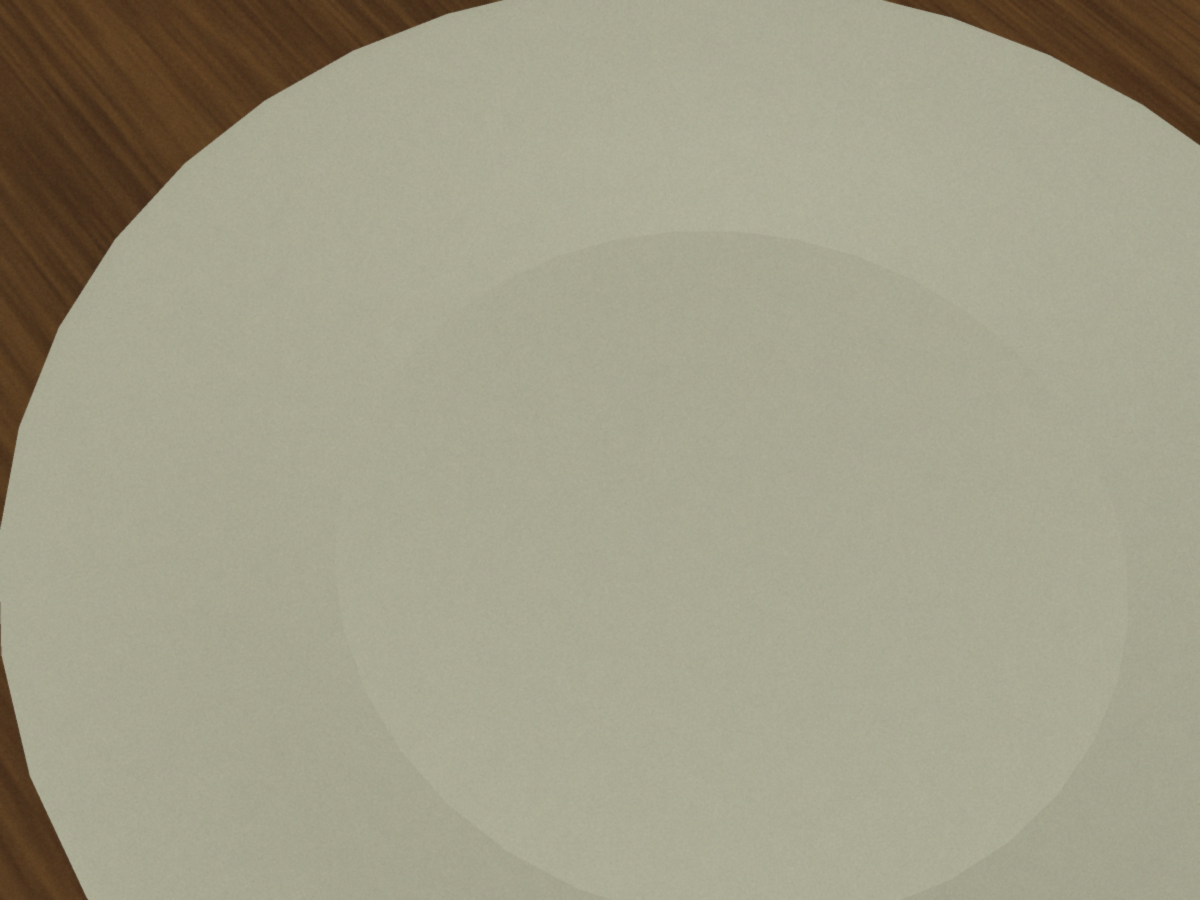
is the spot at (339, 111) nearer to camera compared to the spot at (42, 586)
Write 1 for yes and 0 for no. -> 0
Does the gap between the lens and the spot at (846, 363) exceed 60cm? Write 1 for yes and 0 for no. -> 0
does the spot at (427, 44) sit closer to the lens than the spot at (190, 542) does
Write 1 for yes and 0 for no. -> 0
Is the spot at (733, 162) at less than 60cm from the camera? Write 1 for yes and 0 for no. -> 1
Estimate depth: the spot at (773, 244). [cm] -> Looks like 32.7cm.
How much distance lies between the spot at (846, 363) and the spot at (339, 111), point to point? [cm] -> Estimated: 10.6cm.
